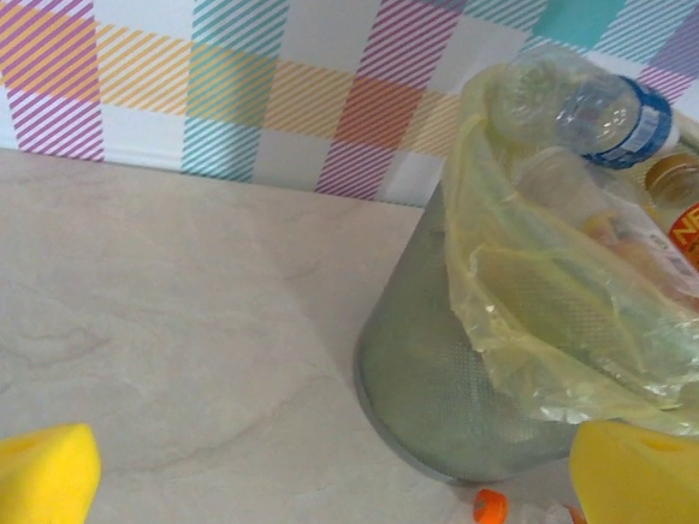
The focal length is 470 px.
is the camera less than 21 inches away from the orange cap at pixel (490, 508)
yes
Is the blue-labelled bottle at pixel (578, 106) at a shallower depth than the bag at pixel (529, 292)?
no
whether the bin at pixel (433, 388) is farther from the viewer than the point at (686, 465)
yes
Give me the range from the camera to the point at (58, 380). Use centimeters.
Close to 37.5 centimeters.
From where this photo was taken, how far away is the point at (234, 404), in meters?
Maybe 0.413 meters.
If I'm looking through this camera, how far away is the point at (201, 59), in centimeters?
The camera is 47.8 centimeters from the point at (201, 59).
